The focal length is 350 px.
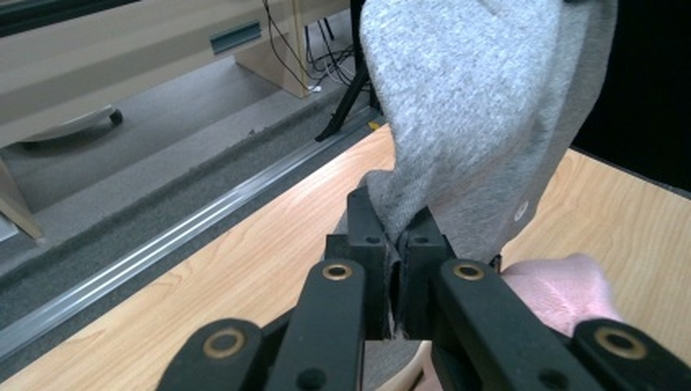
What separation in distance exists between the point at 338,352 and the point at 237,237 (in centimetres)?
38.6

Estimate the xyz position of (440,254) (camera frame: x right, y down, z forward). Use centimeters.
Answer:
(2.1, 1.3, 7.8)

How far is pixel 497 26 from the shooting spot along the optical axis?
0.317 ft

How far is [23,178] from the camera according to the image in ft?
4.371

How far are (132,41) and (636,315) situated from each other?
131.6 centimetres

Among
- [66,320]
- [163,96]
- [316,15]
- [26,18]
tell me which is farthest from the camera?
[163,96]

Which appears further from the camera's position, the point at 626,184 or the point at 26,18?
the point at 26,18

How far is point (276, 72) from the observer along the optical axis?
1695 millimetres

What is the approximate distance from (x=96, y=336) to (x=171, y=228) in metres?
0.878

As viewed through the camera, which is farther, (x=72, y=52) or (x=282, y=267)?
(x=72, y=52)

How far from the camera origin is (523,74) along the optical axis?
0.094 metres

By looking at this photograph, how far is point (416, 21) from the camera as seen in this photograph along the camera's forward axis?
0.091m

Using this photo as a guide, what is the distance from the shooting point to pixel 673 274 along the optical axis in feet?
1.214

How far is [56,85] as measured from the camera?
99.1 cm

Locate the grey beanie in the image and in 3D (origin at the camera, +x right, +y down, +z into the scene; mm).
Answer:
(473, 114), at (33, -20, 89)

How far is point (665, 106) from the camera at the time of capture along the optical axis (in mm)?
981

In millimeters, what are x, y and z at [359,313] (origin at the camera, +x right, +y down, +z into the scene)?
(3, 20, 60)

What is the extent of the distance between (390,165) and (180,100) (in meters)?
1.508
